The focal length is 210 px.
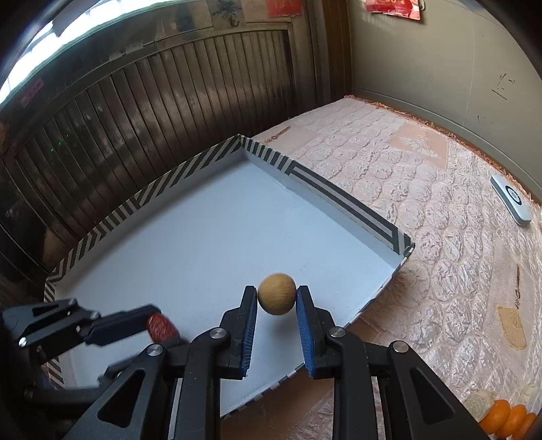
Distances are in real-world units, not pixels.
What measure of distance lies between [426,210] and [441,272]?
0.07m

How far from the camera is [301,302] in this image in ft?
0.33

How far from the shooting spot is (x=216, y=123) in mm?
362

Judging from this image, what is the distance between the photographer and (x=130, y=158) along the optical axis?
275 millimetres

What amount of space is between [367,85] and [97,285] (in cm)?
78.9

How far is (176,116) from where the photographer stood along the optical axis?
297 millimetres

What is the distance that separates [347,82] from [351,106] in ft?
0.85

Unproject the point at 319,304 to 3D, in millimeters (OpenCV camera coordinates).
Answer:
(33, 44, 136)

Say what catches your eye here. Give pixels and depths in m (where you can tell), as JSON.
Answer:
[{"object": "round tan fruit", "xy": [276, 293], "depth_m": 0.115}, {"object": "box", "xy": [190, 230], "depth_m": 0.194}, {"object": "white remote", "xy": [512, 200]}, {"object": "dark slatted wall", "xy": [136, 112], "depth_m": 0.236}, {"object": "date", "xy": [162, 327], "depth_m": 0.111}, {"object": "pink quilted mat", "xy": [423, 203], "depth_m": 0.178}]

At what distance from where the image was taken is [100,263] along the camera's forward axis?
18.9 cm

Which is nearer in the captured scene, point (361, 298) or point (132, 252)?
point (361, 298)

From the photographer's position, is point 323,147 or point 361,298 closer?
point 361,298

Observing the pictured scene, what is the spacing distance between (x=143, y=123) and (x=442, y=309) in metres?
0.45

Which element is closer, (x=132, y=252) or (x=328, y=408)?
(x=328, y=408)

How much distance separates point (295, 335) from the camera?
12.6cm

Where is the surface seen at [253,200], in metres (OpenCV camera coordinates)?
(-0.018, -0.040, 0.205)

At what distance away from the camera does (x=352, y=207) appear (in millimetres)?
149

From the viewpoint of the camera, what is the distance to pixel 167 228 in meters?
0.20
